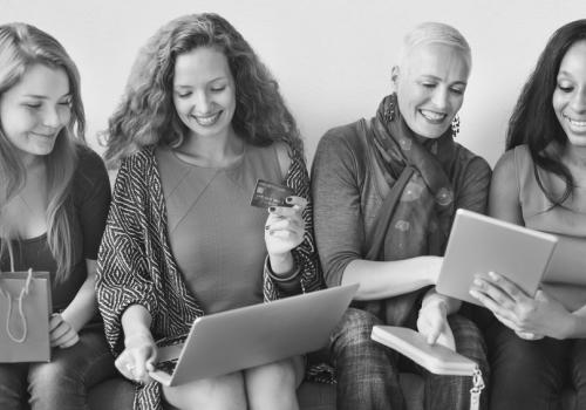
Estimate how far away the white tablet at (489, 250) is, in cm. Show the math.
Opposite edges: (445, 249), (543, 278)
Real size ≈ 22.4 cm
Size in pixels = sqrt((543 - 445)^2 + (278 - 249)^2) = 102 px
Focal length ≈ 830 px
Distance = focal length * real size / size in pixels = 830 * 22.4 / 102 = 182.3 cm
